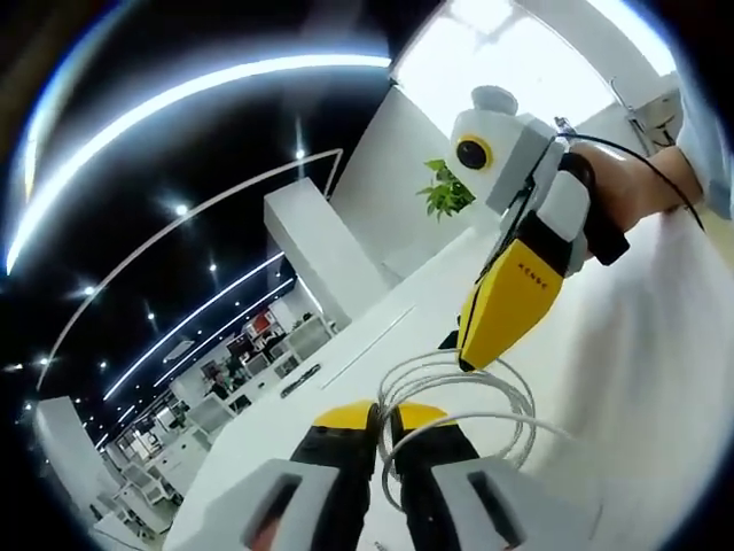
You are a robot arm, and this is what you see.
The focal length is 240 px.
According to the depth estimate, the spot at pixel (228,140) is 1.78 m from the camera.
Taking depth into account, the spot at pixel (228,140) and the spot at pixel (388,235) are 2.54 m apart.
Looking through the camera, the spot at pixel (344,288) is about 2.91 m away.
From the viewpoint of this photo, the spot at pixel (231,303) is 4.72 m away.
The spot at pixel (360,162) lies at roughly 3.10 m from the camera.
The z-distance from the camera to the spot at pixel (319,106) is 2.07 m.
